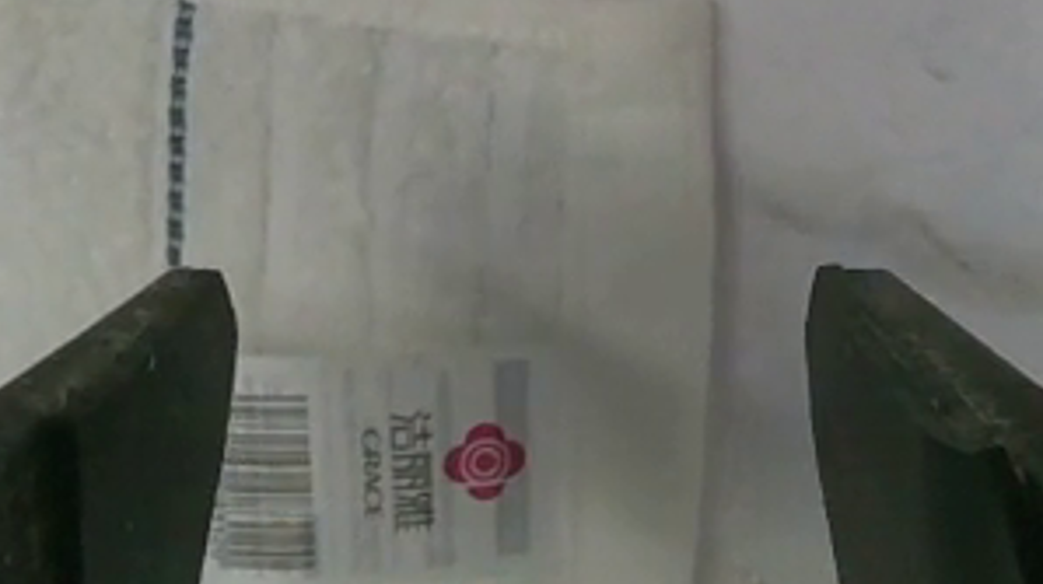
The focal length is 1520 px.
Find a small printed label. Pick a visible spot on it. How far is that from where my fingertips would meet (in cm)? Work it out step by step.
Where the fingertips would meet: pixel (522, 296), depth ≈ 14.9 cm
Small printed label: pixel (379, 466), depth ≈ 18.6 cm
Forward = object depth - fingertip depth = 18.6 - 14.9 = 3.7 cm
Right of the fingertips ≈ -1.9 cm
Down from the fingertips ≈ 2.6 cm
Total distance = sqrt(forward^2 + right^2 + down^2) = sqrt(3.7^2 + (-1.9)^2 + 2.6^2) = 4.9 cm
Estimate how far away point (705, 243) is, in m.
0.181
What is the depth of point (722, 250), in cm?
18.1
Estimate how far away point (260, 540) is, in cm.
18.5
